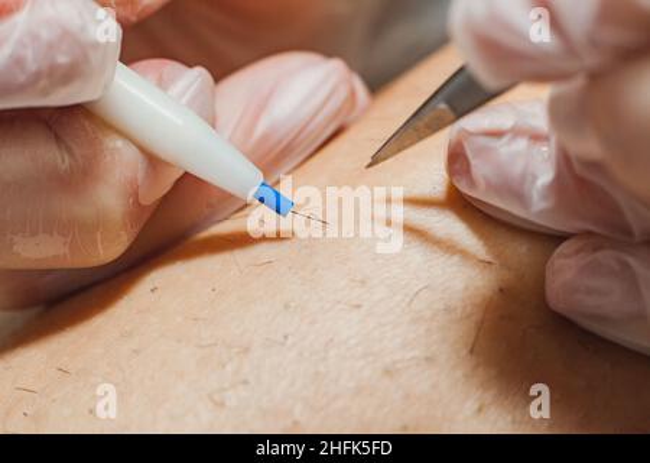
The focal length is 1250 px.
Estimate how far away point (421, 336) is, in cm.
17.0
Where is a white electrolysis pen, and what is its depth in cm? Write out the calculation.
Location: (181, 138)
Endpoints: (107, 88), (291, 210)
Apparent size = sqrt((291 - 107)**2 + (210 - 88)**2) = 221 px
True size ~ 3.2 cm
Depth = focal length * true size / apparent size = 1250 * 3.2 / 221 = 18.1 cm
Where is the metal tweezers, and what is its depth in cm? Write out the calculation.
Location: (436, 113)
Endpoints: (366, 167), (509, 87)
Apparent size = sqrt((509 - 366)**2 + (167 - 87)**2) = 164 px
True size ~ 2.3 cm
Depth = focal length * true size / apparent size = 1250 * 2.3 / 164 = 17.5 cm
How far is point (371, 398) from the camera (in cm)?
16.3
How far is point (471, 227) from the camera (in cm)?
18.1
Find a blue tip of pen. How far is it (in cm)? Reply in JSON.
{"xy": [273, 200], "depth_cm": 18.5}
